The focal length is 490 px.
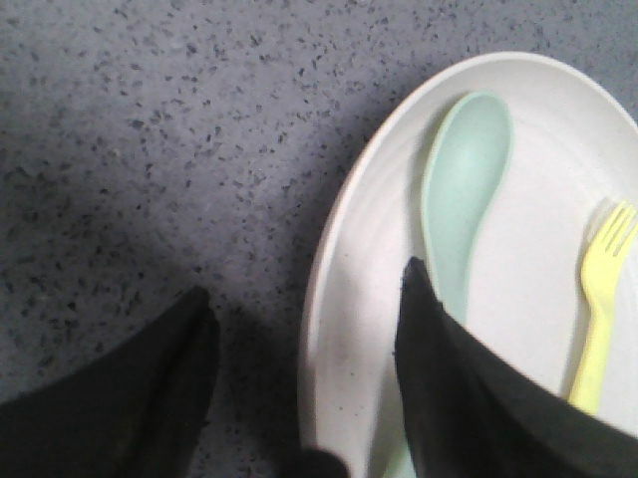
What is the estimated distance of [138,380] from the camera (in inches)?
3.02

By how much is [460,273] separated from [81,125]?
0.425 feet

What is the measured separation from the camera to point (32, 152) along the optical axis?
0.402 ft

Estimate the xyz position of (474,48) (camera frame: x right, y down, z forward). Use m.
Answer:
(0.069, -0.075, 0.219)

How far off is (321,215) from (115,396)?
0.336 feet

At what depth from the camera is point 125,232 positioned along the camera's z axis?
0.13 m

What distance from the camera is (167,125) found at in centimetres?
14.1

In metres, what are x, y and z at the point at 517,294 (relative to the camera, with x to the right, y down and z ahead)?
(0.084, 0.033, 0.208)

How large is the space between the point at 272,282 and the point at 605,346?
16.1cm

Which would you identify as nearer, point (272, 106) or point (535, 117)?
point (272, 106)

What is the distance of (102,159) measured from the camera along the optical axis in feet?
0.43

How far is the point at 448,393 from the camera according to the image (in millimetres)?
91

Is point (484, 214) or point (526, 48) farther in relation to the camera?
point (526, 48)

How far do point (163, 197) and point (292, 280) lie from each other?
0.156 feet

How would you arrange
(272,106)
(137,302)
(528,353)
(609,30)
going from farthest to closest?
(609,30)
(528,353)
(272,106)
(137,302)

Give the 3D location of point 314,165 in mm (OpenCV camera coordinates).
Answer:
(-2, -18, 167)

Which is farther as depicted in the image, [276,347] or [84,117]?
[276,347]

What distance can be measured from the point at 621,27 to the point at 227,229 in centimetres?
28.0

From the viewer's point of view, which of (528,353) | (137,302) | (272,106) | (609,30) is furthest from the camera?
(609,30)

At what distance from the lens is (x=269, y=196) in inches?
6.14

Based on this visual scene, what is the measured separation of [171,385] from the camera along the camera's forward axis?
8.9 cm

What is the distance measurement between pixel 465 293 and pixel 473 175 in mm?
43

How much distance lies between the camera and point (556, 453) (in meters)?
0.06
